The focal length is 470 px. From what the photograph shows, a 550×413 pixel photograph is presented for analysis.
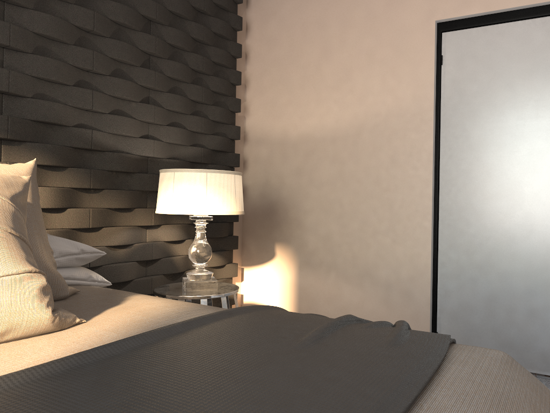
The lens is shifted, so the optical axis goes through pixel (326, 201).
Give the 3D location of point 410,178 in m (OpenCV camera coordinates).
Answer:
(0.53, -0.15, 3.00)

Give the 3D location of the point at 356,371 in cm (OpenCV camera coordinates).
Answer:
(6, 33, 91)

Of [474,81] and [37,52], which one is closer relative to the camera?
[37,52]

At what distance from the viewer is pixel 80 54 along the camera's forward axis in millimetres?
2332

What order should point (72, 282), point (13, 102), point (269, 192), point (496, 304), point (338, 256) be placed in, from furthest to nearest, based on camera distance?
1. point (269, 192)
2. point (338, 256)
3. point (496, 304)
4. point (13, 102)
5. point (72, 282)

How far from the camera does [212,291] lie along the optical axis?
2464 mm

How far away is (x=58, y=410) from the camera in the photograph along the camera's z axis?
69 centimetres

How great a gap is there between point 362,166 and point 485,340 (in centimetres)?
132

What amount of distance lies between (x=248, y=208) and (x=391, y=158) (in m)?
1.20

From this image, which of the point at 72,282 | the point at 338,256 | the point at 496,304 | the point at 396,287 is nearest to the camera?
the point at 72,282

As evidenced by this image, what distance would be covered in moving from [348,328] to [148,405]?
609 mm

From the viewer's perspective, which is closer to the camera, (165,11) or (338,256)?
(165,11)

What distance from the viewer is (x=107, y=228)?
2.49m

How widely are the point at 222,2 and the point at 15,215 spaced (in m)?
2.49

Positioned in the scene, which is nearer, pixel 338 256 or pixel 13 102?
pixel 13 102

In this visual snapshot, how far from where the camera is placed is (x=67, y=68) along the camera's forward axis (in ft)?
7.45

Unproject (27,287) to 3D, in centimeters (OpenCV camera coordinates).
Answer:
(-67, 19, 106)

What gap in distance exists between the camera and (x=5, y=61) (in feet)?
6.75

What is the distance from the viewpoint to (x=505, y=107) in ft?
9.13

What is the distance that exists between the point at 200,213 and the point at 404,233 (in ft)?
4.33

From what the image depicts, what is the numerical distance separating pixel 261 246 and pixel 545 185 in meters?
1.98

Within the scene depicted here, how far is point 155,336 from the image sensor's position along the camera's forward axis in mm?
1043

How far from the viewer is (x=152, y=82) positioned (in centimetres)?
272
